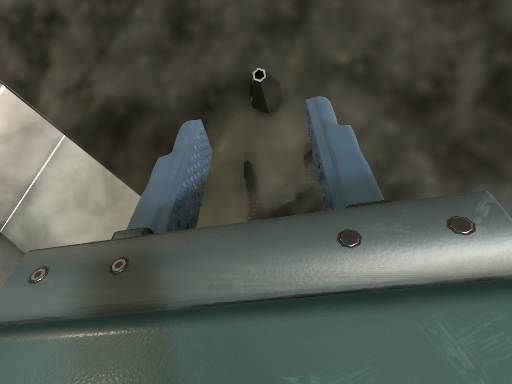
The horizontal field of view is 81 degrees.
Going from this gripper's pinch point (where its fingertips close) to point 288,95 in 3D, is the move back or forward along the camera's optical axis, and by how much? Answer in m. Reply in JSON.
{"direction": "forward", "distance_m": 0.070}

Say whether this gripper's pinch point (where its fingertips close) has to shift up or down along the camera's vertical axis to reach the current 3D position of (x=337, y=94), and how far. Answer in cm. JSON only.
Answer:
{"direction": "up", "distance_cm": 3.8}

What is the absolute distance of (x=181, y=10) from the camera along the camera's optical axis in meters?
0.233

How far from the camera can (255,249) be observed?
0.063 metres

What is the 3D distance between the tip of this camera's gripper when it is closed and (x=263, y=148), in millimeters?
73

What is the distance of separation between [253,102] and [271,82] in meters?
0.024

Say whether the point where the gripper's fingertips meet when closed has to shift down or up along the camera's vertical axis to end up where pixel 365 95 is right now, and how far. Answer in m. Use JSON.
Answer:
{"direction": "up", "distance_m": 0.036}

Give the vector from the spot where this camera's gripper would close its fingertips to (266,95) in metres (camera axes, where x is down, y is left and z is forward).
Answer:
(-0.032, -0.007, 0.049)

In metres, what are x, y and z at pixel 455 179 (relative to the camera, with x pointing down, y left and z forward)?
(-0.008, -0.135, 0.202)

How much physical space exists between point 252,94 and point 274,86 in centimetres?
1.6

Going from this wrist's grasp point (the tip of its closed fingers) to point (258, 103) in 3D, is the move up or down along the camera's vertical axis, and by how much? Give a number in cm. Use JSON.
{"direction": "up", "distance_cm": 3.0}

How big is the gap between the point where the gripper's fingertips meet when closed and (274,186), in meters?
0.078

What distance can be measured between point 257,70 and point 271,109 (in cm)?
3.8

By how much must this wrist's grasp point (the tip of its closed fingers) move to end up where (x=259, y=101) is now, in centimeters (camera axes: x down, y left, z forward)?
(-3.1, -0.2, 5.9)

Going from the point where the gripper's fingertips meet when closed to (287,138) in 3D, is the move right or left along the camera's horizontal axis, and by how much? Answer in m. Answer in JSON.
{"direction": "right", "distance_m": 0.023}

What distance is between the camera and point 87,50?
0.802 ft

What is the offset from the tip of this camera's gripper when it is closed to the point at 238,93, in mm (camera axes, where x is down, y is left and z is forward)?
(-42, 13, 76)

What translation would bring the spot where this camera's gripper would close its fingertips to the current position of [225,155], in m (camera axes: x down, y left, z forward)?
(0.005, 0.023, 0.077)

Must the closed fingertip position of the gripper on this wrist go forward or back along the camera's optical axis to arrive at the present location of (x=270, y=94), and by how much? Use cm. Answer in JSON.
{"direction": "forward", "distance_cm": 5.1}

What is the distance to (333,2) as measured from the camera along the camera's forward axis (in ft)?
0.708
